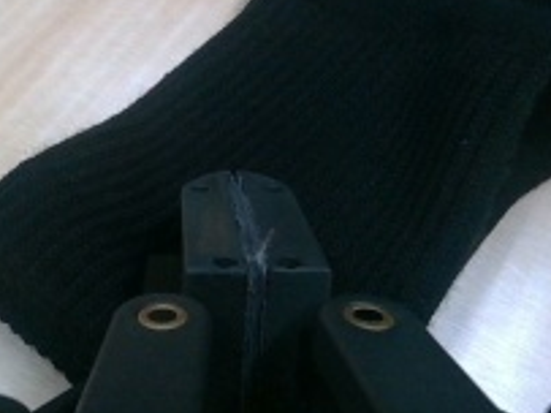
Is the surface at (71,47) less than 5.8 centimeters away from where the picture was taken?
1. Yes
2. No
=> 2. No
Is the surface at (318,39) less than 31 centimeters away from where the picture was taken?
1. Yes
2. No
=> 1. Yes
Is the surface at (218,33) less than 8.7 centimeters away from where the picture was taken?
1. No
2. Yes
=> 1. No
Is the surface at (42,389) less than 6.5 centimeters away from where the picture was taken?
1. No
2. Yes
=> 1. No
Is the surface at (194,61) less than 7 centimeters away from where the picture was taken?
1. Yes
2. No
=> 2. No
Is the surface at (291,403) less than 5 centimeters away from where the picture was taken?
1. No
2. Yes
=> 1. No
